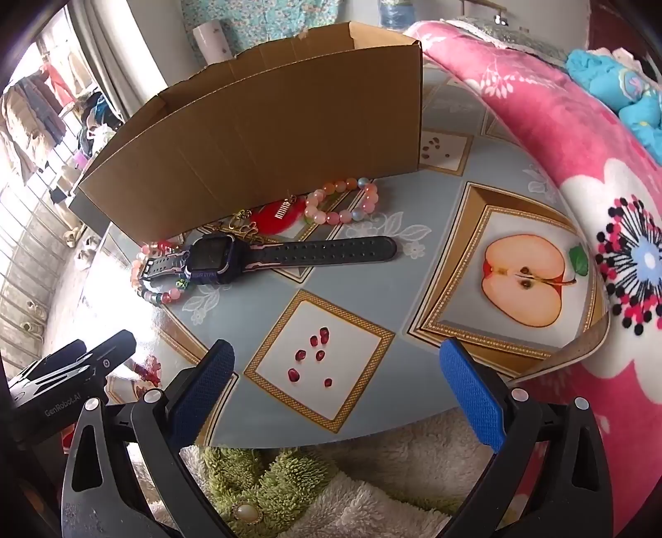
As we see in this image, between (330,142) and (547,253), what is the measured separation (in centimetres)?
18.9

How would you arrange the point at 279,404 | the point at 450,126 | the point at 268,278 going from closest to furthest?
1. the point at 279,404
2. the point at 268,278
3. the point at 450,126

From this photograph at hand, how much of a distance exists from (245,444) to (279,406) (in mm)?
40

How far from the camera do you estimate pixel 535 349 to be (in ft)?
0.404

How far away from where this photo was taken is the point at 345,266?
0.185 m

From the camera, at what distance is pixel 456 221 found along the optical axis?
18.3 centimetres

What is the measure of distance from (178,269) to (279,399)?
147mm

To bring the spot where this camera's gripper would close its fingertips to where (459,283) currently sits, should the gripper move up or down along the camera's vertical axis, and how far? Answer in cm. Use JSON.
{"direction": "up", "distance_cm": 2.9}

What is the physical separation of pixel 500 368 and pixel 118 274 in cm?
40.8

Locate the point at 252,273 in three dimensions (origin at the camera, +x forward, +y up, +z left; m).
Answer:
(0.198, -0.001, 0.068)

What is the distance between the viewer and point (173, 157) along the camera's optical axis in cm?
15.9

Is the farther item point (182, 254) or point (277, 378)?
point (182, 254)

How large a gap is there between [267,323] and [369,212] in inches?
4.56

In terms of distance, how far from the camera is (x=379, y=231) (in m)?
0.194

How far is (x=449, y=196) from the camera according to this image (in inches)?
7.66

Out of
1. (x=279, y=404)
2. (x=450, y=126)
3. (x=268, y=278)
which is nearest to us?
(x=279, y=404)

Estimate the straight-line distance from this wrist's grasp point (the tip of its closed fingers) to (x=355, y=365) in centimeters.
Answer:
3.1

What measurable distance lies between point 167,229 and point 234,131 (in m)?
0.145

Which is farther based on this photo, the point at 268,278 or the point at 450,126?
the point at 450,126

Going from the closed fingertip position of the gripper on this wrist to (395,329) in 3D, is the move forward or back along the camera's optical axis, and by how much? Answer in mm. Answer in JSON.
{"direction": "forward", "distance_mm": 27}

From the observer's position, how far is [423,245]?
0.180 m

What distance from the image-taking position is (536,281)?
141 millimetres

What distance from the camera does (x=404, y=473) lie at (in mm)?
154

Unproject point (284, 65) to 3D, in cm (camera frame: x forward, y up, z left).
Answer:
(11.8, 13.0, 3.3)

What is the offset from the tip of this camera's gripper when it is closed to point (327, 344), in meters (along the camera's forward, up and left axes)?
(0.031, -0.010, 0.008)

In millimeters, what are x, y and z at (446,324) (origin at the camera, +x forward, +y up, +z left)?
(150, -33, -69)

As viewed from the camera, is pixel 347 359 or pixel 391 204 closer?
pixel 347 359
